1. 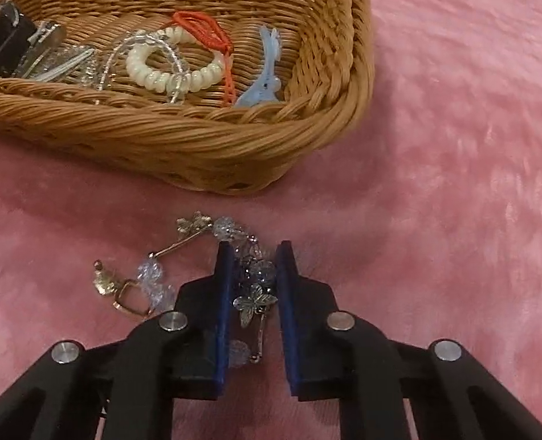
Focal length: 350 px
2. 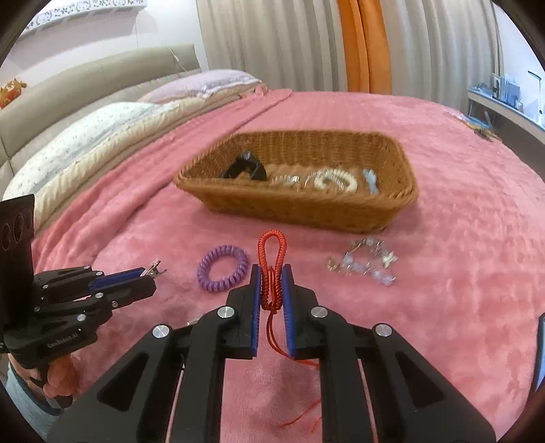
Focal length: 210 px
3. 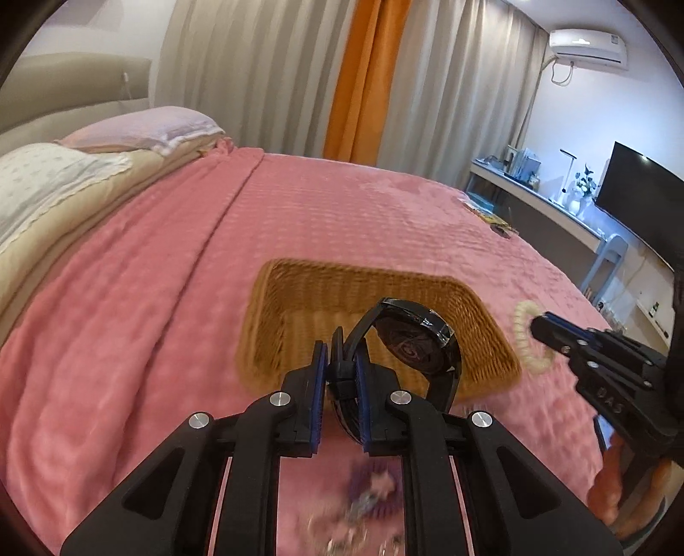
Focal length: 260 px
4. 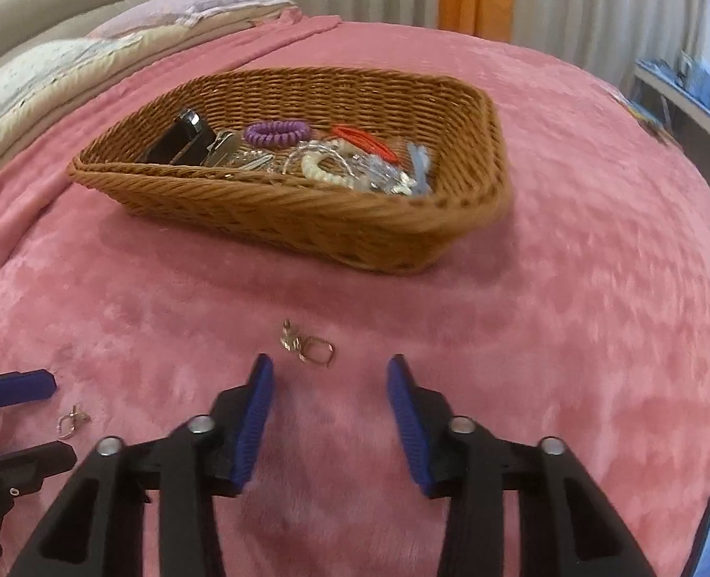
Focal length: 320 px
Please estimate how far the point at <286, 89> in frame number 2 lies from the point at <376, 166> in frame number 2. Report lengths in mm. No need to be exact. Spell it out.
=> one thousand one hundred twenty-four millimetres
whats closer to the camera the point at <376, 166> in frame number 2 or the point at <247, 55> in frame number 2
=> the point at <376, 166> in frame number 2
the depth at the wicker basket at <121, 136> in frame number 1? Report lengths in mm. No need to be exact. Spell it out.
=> eighty-seven millimetres
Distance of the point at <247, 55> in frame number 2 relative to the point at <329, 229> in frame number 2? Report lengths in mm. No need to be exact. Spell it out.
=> two thousand one hundred thirty-two millimetres
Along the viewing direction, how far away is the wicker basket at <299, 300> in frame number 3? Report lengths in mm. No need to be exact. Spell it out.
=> three hundred twenty-eight millimetres
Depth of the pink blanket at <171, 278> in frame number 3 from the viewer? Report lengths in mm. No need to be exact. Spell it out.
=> three hundred four millimetres
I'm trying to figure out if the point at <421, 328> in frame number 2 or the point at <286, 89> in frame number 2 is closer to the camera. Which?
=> the point at <421, 328> in frame number 2
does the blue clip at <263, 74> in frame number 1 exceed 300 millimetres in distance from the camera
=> no
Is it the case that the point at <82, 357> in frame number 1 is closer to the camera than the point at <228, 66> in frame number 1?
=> yes
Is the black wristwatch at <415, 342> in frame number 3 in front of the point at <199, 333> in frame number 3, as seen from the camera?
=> yes
